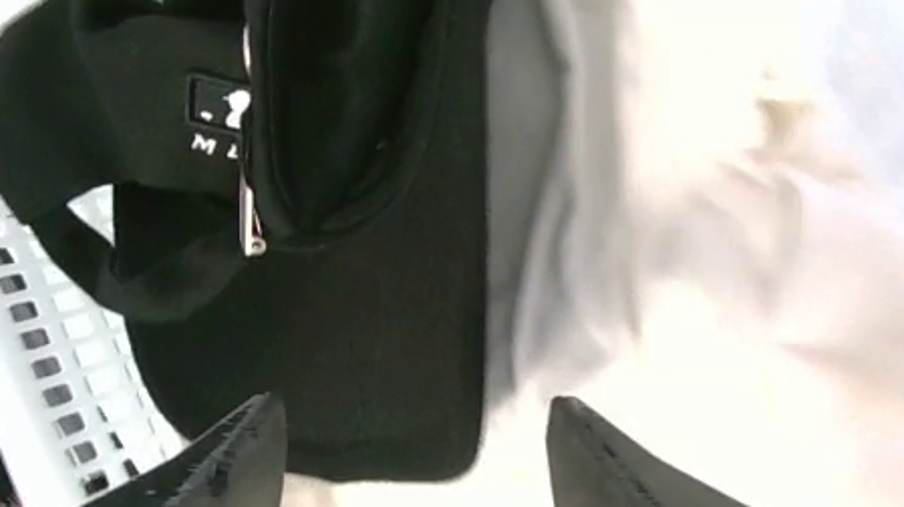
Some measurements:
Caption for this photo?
Gripper over a pile of clothes
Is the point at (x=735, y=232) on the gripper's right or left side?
Right.
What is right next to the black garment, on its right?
grey fabric
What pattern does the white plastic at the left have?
a grid of rectangular holes
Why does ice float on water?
Ice is less dense than liquid water because its molecules are spaced further apart.
